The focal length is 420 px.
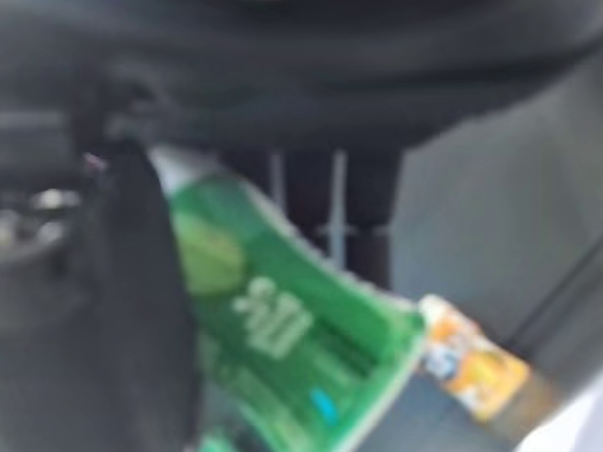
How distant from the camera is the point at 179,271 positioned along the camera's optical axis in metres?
0.066

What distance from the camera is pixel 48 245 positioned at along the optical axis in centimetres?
4.5

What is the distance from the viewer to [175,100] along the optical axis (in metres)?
0.056

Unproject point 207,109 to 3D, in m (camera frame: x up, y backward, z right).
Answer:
(0.016, -0.059, -0.013)

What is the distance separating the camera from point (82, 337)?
0.050 m

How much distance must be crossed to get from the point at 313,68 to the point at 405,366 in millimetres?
53

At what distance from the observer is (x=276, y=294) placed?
8.2 centimetres

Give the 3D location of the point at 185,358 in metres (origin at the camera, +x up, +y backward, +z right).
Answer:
(-0.021, -0.067, -0.019)

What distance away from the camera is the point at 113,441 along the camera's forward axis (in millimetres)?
60

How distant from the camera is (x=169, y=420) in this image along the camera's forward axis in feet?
0.215

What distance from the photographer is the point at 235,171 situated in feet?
0.346

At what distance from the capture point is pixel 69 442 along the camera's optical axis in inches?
2.32

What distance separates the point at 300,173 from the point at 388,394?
69 millimetres

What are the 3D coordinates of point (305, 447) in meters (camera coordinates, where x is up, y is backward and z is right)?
(-0.041, -0.078, 0.001)

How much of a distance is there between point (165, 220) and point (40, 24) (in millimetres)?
28

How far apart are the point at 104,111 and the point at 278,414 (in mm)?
60

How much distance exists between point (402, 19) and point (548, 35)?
0.020 meters

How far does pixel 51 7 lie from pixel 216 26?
0.052 feet
